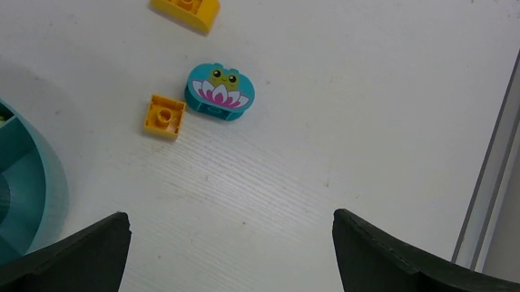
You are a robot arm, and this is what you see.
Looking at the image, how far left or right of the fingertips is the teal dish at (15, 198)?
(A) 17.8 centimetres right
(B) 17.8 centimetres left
(B)
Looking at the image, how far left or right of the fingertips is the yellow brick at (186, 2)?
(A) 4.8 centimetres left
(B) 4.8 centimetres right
(A)
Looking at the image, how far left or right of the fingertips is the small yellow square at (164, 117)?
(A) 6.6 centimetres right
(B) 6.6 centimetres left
(B)
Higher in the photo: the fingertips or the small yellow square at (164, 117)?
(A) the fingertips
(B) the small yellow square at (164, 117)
(B)
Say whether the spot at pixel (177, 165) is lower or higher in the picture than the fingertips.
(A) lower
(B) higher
(B)
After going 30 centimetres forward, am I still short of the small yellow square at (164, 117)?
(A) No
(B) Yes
(A)
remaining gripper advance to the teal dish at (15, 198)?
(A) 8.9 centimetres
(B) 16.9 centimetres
(A)
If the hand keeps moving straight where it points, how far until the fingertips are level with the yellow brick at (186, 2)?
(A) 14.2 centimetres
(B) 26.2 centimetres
(B)
